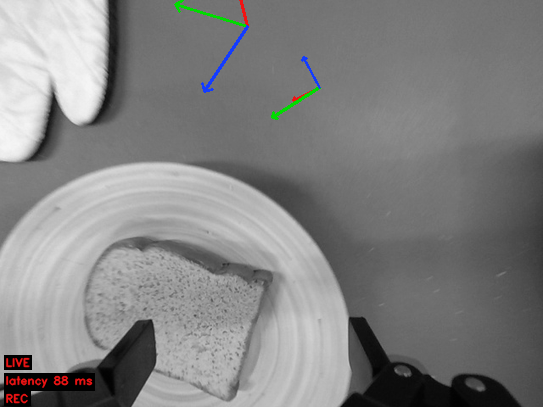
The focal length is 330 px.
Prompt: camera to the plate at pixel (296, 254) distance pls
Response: 24.8 centimeters

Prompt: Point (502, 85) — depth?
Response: 25.8 centimeters

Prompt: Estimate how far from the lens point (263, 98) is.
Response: 27.5 centimeters

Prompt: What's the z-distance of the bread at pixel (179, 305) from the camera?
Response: 27.0 centimeters

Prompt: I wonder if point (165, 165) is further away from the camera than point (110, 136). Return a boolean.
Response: false

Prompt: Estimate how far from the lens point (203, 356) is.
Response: 27.5 centimeters

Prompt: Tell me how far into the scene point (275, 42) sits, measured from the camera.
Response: 27.0 centimeters

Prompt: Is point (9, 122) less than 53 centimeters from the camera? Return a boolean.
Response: true

